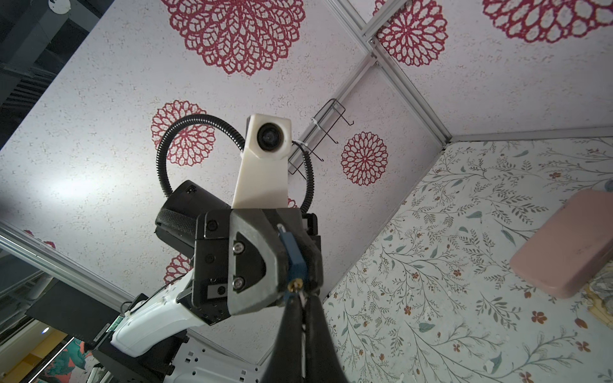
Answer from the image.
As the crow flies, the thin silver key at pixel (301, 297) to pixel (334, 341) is 0.588 m.
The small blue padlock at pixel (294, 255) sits 0.106 m from the camera.
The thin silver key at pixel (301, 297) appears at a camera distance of 0.091 m.
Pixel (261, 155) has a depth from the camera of 0.173 m.
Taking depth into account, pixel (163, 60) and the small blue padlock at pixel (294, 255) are 0.691 m apart.
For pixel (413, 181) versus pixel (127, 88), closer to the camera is pixel (127, 88).
